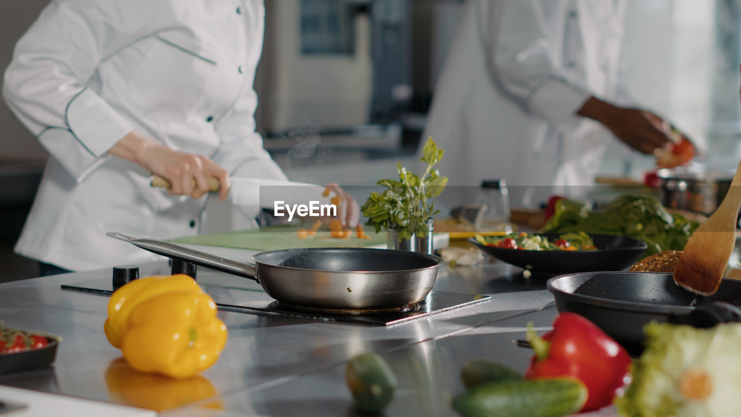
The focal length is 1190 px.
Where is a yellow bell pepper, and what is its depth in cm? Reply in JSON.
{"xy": [165, 326], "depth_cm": 126.6}
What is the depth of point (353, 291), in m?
1.453
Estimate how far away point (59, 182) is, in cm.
211.8
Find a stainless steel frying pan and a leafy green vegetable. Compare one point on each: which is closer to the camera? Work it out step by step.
Stainless steel frying pan: pixel (323, 273), depth ≈ 144.3 cm
Leafy green vegetable: pixel (624, 221), depth ≈ 195.3 cm
Depths: 144.3 < 195.3
Answer: stainless steel frying pan
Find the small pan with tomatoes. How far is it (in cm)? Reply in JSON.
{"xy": [569, 258], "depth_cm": 174.8}
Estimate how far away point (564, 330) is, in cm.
118.3
